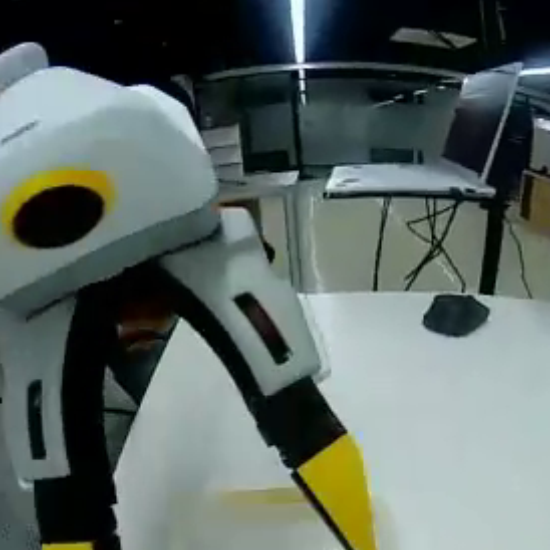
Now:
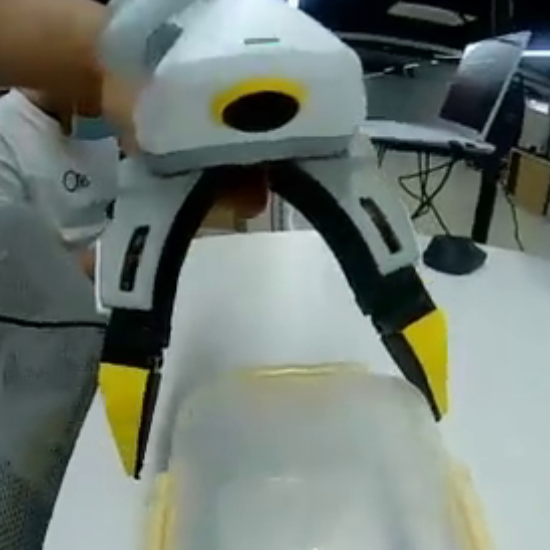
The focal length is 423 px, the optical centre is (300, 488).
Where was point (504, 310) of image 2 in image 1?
[504, 368]
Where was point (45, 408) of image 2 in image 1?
hidden
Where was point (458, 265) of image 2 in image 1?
[459, 327]
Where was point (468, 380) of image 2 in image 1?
[460, 453]
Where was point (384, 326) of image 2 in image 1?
moved
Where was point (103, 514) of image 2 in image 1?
out of view
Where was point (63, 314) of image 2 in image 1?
hidden
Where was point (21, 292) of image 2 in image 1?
hidden
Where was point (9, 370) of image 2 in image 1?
hidden
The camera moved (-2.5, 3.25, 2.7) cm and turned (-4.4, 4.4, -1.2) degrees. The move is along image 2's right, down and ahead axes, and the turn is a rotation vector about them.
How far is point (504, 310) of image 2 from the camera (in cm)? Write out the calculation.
Same point in image 1: (504, 368)
Lens distortion: too large to triangulate
Depth by eye ≈ 37.5 cm
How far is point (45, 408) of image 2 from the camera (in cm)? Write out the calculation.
Same point in image 1: hidden, so can't triangulate
Depth by eye ≈ 27.0 cm
